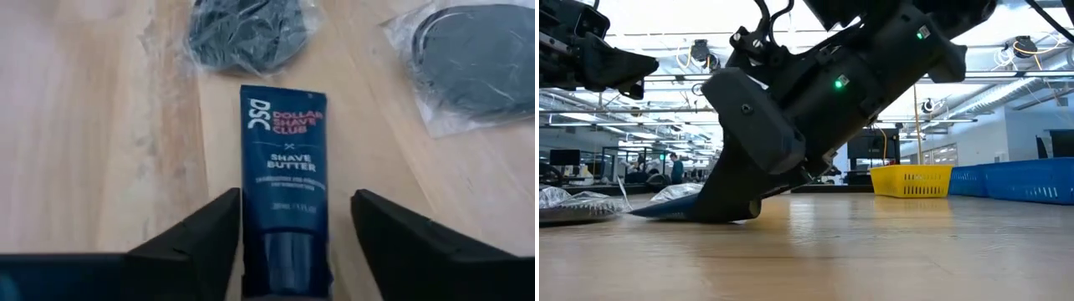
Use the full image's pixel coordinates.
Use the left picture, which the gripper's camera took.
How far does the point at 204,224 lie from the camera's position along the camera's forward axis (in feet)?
0.24

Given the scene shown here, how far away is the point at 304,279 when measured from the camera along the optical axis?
0.09 metres

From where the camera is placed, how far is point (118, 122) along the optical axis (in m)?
0.13

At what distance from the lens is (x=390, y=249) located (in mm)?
77

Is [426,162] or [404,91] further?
[404,91]

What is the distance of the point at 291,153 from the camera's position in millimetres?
104

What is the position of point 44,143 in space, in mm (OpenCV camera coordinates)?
(-106, -4, 126)

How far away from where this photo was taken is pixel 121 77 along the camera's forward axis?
149 millimetres

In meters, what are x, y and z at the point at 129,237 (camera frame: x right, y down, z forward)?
(-0.054, 0.033, 0.103)

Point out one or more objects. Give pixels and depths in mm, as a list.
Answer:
- dark-blue tube (283,188): 97 mm

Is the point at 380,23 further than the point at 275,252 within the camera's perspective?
Yes

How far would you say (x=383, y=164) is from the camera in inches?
4.69

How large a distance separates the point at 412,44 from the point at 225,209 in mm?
144

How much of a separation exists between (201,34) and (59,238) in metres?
0.12

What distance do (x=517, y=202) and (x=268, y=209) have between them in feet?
0.34

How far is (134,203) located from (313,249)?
0.07 m

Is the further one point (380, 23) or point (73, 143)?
point (380, 23)

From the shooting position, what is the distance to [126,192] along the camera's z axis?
113mm
